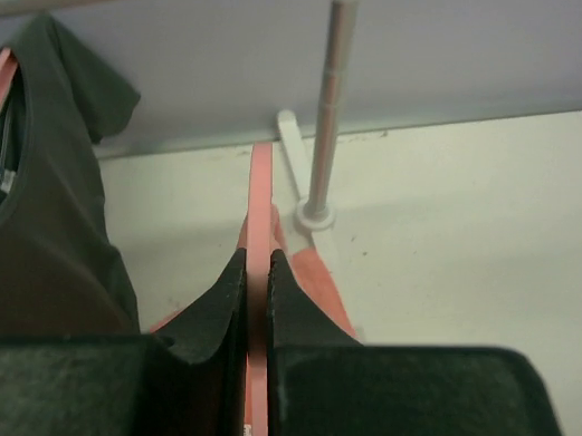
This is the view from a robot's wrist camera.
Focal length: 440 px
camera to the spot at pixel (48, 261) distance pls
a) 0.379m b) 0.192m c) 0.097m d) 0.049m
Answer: a
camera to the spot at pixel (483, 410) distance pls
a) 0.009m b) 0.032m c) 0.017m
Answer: b
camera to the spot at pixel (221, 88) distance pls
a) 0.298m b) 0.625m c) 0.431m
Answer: b
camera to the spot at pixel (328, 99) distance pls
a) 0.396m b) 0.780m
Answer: a
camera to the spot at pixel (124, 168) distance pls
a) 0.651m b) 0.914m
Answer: a
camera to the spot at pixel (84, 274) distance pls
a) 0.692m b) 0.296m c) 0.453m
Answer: c
